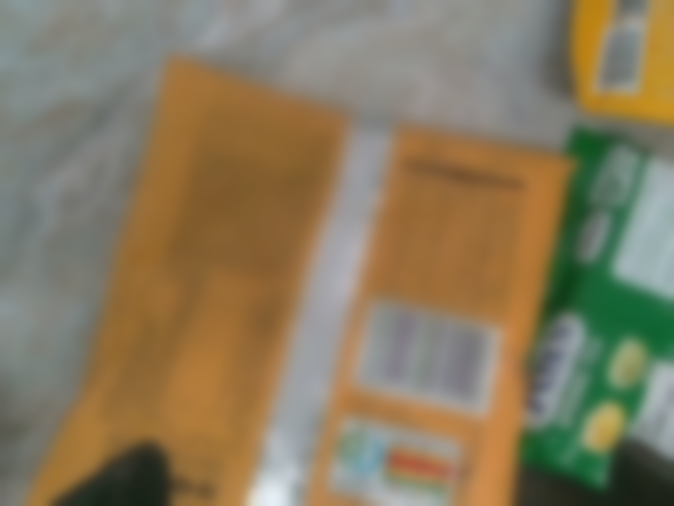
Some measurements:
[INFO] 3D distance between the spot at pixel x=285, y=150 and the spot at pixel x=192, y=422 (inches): 3.8
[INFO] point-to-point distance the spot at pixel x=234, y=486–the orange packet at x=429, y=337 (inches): 3.0
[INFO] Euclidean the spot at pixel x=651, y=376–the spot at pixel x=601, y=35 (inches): 5.3
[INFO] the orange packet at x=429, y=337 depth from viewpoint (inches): 7.7
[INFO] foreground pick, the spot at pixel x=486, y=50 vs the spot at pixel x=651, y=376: spot at pixel x=651, y=376
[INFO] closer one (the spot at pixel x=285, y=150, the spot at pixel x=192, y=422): spot at pixel x=192, y=422
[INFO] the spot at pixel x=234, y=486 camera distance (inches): 7.3
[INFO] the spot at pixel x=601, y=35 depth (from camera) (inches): 9.3
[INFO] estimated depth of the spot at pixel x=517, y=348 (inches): 7.8
